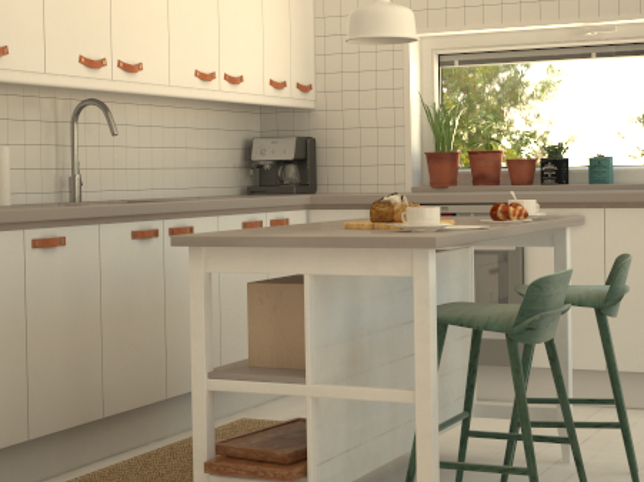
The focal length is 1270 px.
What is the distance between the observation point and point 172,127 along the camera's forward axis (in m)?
5.96

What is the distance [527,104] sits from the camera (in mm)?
6217

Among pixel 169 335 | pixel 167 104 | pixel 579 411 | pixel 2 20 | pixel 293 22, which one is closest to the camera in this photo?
pixel 2 20

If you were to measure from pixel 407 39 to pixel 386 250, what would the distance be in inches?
38.3

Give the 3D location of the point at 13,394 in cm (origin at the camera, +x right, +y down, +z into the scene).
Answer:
(-99, 49, 416)

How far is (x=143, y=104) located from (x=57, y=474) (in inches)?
76.0

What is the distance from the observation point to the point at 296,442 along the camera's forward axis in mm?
3632

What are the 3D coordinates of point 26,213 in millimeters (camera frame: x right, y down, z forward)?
(-957, -92, 4160)

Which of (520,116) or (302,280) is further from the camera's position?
(520,116)

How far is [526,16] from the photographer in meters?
6.01

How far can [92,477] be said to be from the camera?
440cm

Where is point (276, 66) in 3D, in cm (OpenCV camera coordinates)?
(-22, -85, 616)

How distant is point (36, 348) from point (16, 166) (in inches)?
39.8

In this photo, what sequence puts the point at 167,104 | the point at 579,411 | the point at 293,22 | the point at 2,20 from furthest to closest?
the point at 293,22, the point at 167,104, the point at 579,411, the point at 2,20

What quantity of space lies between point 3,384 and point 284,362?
1.06 m

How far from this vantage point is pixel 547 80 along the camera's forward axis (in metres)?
6.16

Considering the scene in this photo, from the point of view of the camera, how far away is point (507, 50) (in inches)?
246

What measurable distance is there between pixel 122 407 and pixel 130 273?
19.3 inches

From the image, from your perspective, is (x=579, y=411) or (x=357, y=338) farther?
(x=579, y=411)

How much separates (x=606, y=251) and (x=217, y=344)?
168cm

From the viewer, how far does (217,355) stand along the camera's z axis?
528cm

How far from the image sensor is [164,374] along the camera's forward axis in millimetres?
4933

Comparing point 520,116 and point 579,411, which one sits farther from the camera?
point 520,116
